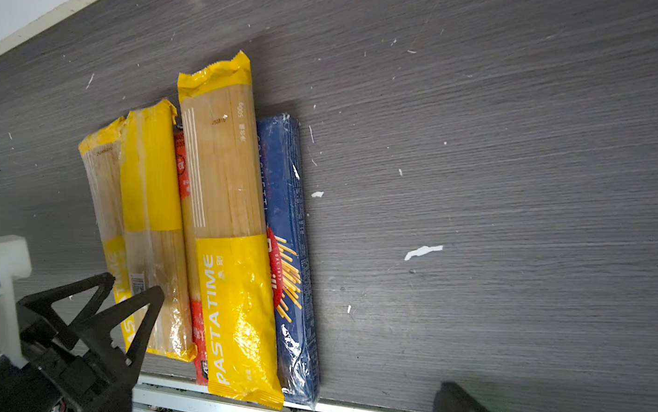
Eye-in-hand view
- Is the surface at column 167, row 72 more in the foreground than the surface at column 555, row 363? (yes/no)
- no
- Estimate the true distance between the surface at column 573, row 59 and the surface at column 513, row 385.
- 255 millimeters
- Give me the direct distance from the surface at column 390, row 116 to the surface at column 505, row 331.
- 206 millimeters
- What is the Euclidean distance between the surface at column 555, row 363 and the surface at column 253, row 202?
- 292 millimeters
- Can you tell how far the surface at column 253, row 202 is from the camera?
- 290 millimeters
